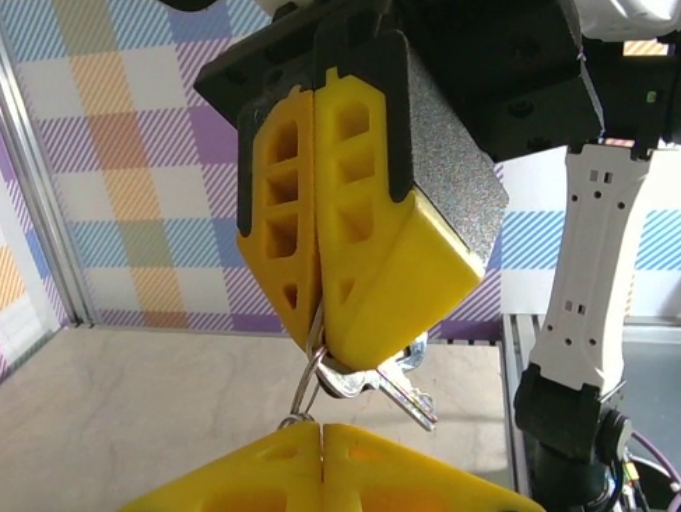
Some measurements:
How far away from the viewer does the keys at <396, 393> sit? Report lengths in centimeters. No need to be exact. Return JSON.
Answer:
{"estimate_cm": 13}
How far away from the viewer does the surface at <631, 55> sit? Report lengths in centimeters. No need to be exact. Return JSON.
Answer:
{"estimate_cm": 39}
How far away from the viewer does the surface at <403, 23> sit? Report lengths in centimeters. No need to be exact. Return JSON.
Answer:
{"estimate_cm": 13}
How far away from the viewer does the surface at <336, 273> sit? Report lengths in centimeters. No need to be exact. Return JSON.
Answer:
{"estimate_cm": 12}
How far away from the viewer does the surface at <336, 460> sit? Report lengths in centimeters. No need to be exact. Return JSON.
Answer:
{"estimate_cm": 8}
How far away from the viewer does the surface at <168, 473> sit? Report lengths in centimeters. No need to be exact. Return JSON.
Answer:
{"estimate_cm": 61}
